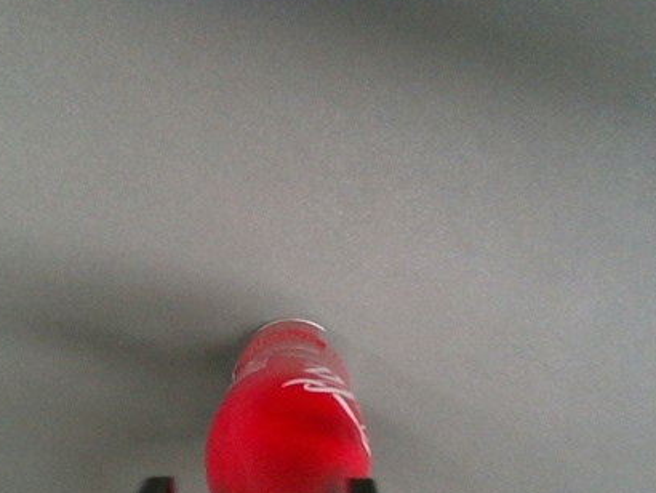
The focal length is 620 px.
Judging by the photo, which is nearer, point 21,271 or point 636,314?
point 21,271

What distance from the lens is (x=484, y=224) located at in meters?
0.27

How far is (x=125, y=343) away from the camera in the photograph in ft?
0.86

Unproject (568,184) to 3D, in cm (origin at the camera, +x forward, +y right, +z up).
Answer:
(27.5, 10.4, 2.6)

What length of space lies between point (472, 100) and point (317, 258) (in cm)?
9.4

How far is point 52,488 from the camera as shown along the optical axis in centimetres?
26.1

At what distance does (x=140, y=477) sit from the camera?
0.26 m

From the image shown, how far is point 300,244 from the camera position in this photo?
0.873 feet

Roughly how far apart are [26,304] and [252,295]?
0.322 feet

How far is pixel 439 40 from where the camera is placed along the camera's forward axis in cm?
26.7

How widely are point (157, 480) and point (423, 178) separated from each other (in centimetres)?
17.3

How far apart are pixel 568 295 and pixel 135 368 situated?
19.4 centimetres

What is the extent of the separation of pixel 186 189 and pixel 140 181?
0.78 inches

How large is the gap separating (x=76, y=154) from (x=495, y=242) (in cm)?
18.3

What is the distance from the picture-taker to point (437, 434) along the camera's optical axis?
0.898ft

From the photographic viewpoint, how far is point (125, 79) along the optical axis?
25.8 centimetres

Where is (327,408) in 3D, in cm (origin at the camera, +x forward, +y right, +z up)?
(16.5, 0.0, -4.4)

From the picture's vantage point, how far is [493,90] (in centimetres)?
27.1

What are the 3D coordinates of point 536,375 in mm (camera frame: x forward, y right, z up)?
(277, 93, -58)

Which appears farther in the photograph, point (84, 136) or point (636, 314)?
point (636, 314)
